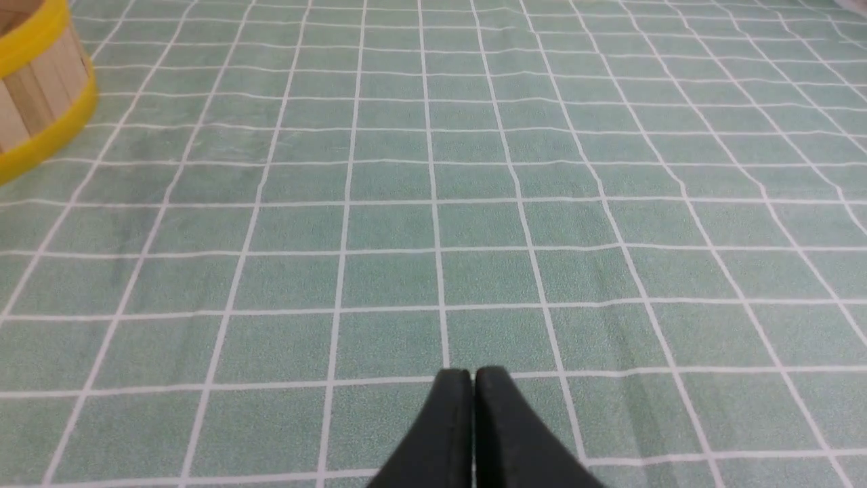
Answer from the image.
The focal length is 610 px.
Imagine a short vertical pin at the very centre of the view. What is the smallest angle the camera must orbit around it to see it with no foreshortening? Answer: 41°
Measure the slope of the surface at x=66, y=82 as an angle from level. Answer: 87°
